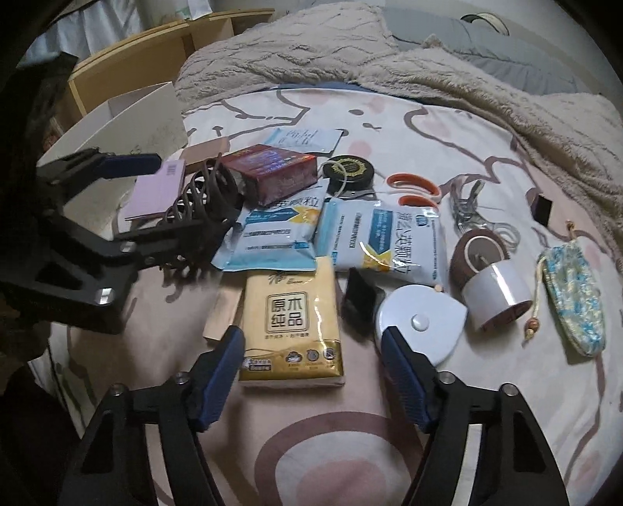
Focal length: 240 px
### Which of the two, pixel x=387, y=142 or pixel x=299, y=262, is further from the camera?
Pixel x=387, y=142.

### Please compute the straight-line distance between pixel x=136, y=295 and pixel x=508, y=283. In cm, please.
About 27 cm.

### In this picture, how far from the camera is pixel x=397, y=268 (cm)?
About 14 cm.

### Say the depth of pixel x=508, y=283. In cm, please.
About 10 cm.

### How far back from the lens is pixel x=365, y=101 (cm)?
About 33 cm.

